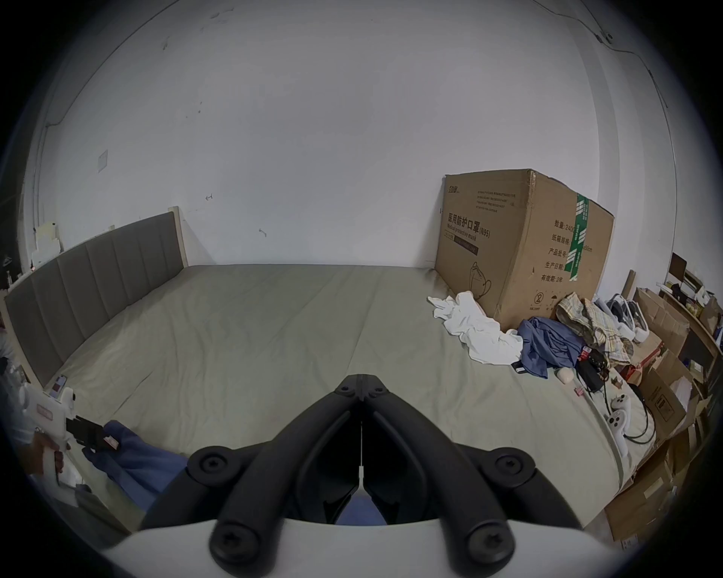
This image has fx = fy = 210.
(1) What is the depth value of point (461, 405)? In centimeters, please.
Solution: 36.1 cm
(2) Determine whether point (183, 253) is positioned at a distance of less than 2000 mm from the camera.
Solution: yep
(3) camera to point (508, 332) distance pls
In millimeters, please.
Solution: 519 mm
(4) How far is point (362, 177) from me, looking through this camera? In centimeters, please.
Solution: 93.0 cm
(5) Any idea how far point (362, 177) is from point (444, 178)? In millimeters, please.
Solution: 411 mm
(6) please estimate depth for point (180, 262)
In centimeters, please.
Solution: 100.1 cm
